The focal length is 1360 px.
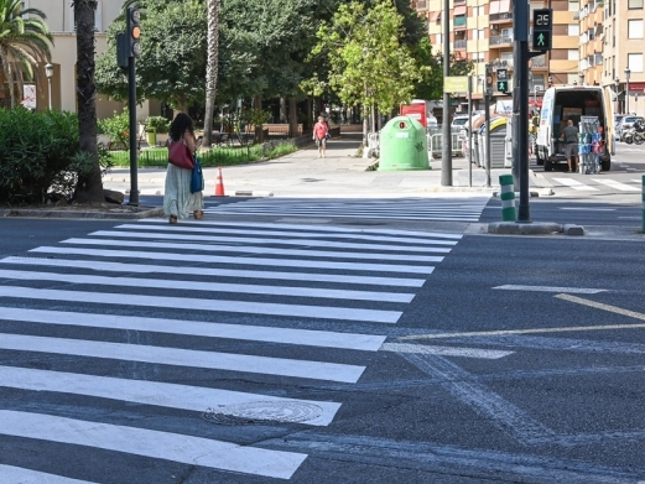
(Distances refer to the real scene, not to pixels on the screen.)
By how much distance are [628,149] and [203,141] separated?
2561cm

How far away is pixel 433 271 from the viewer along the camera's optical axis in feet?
48.9

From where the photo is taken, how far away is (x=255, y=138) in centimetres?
6612

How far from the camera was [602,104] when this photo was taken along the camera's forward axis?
4547 centimetres

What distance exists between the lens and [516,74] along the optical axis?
67.6ft

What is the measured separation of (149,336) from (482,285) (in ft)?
13.9

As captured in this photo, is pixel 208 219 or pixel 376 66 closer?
pixel 208 219

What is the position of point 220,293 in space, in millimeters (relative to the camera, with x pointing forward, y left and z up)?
(12986, 971, -498)

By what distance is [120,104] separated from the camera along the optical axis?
239 ft

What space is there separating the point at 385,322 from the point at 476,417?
353 cm

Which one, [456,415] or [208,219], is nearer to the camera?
[456,415]

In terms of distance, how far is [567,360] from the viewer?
9.59 meters

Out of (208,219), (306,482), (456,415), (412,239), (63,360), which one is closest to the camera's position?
(306,482)

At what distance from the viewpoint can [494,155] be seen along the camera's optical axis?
42.6 metres

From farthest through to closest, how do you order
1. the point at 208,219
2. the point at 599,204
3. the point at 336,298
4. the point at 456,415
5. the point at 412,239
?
the point at 599,204, the point at 208,219, the point at 412,239, the point at 336,298, the point at 456,415

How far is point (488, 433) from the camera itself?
746 cm

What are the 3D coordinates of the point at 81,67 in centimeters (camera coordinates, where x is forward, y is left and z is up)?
(2539, 449, 325)

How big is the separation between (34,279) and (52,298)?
153 centimetres

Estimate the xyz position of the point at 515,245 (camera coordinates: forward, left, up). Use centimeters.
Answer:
(1781, -254, -5)

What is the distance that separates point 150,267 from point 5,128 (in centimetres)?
1054

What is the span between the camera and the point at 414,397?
841 centimetres

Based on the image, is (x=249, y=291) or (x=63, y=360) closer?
(x=63, y=360)

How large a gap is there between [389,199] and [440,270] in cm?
1559
